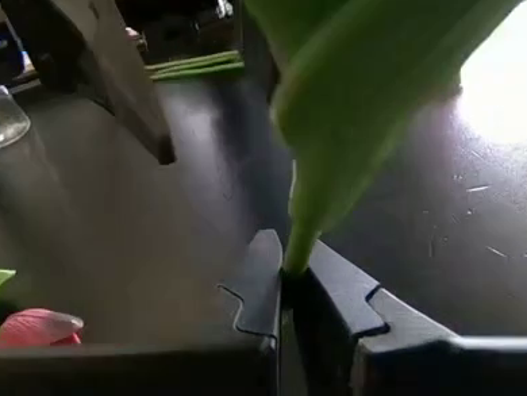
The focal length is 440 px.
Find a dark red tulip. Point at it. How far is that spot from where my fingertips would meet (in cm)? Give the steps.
Where the fingertips would meet: at (296, 251), depth ≈ 10.9 cm
Dark red tulip: at (35, 326), depth ≈ 21.1 cm
Forward = object depth − fingertip depth = 21.1 − 10.9 = 10.2 cm
Right of the fingertips ≈ -11.6 cm
Down from the fingertips ≈ 5.4 cm
Distance = √(forward² + right² + down²) = √(10.2² + (-11.6)² + 5.4²) = 16.4 cm
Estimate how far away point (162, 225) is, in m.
0.302
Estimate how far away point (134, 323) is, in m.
0.240
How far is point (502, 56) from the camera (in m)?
0.375
